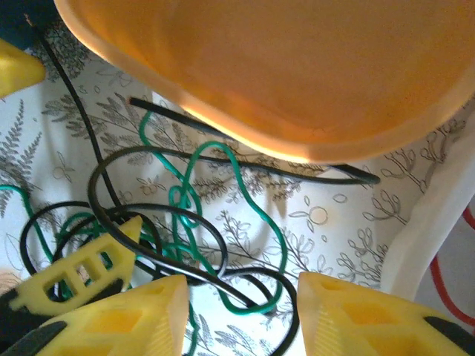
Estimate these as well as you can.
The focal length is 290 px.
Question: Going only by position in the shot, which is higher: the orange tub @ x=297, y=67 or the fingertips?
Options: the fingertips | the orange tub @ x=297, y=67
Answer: the orange tub @ x=297, y=67

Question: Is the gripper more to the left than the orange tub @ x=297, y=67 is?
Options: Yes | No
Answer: Yes

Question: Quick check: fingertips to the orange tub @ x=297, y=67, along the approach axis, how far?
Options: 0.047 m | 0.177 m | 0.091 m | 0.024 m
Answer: 0.091 m

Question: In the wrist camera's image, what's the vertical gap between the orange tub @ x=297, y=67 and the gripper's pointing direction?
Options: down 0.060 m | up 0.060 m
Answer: up 0.060 m

